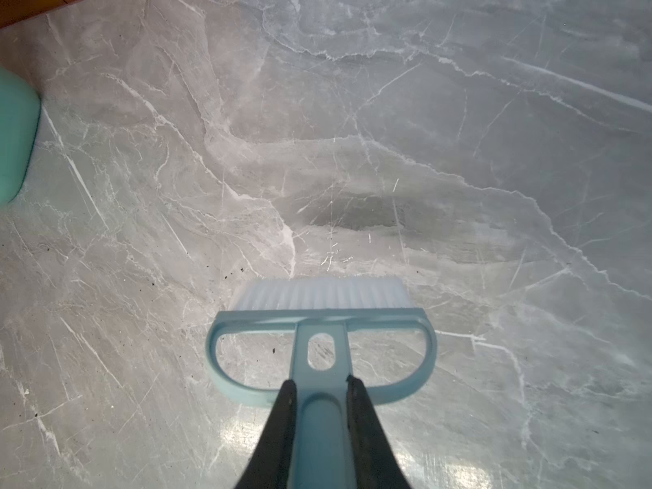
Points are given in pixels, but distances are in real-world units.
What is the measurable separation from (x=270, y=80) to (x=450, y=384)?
0.305 meters

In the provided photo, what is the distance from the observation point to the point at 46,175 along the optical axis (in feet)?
1.192

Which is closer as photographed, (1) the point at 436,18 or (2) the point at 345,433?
(2) the point at 345,433

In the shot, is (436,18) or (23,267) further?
(23,267)

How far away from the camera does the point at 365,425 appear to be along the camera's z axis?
65 millimetres

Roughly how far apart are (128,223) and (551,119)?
1.363 ft

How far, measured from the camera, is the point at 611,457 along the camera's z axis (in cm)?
17.8

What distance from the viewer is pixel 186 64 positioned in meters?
0.317

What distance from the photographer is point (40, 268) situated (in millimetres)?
344

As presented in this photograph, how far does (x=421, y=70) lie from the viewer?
239mm

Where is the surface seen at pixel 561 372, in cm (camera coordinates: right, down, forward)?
(15.8, 8.0, 18.9)

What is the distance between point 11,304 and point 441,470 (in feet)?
1.697

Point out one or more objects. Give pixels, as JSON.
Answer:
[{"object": "brush", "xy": [321, 315]}]

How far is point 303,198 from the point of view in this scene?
0.255 m

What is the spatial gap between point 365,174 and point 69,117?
417mm

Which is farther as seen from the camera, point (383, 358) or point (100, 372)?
point (100, 372)

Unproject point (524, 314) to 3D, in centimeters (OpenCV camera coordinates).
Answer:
(14.1, 4.6, 19.8)

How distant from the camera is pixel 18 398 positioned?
0.328 meters
